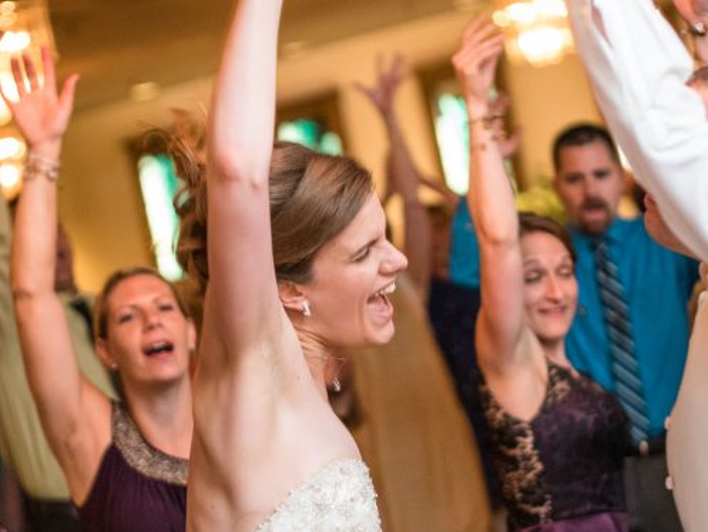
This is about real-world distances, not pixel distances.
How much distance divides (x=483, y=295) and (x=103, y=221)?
27.6 feet

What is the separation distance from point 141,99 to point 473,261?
572cm

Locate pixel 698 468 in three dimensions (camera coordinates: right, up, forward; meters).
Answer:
(0.45, -0.26, 1.82)

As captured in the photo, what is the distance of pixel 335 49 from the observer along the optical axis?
10.6m

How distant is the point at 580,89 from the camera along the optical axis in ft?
33.9

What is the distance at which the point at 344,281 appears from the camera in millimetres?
1974

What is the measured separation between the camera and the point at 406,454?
468 cm

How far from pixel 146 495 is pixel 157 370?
0.93ft

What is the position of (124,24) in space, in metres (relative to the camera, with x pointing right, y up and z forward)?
(-1.26, 1.31, 7.69)

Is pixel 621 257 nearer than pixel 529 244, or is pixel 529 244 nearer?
pixel 529 244

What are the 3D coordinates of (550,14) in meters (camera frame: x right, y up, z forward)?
(1.10, 1.40, 7.93)

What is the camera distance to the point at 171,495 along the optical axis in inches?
106

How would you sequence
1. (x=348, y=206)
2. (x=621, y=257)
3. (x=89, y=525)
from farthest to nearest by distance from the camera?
1. (x=621, y=257)
2. (x=89, y=525)
3. (x=348, y=206)

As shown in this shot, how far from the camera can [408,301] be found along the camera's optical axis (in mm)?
4613

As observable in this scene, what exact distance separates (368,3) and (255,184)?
7690 mm

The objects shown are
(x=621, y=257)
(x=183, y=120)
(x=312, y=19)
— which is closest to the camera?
(x=183, y=120)

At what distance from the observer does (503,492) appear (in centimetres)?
311

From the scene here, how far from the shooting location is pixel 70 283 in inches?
178

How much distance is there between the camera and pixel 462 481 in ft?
15.5

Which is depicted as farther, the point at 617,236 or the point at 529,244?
the point at 617,236

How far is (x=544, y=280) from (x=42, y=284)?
1301 mm

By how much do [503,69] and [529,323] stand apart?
7.42 metres

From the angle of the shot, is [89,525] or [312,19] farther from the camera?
[312,19]
